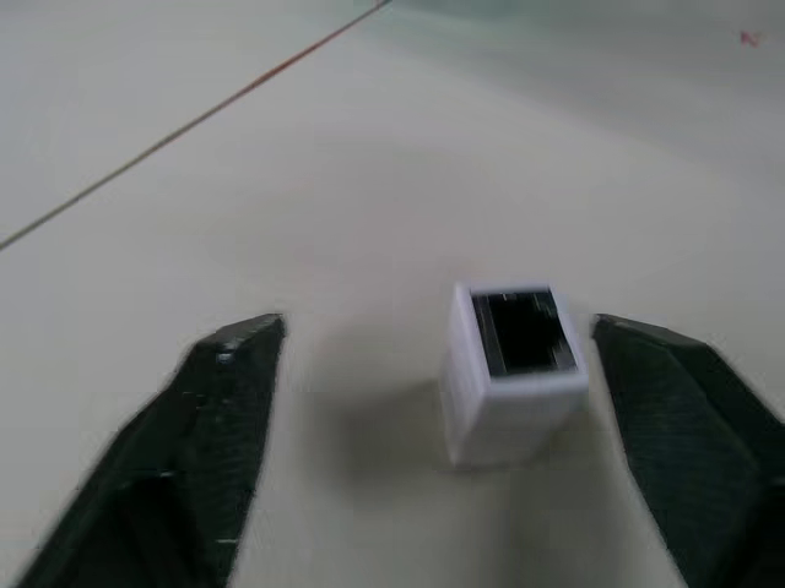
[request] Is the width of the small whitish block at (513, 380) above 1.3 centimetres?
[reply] yes
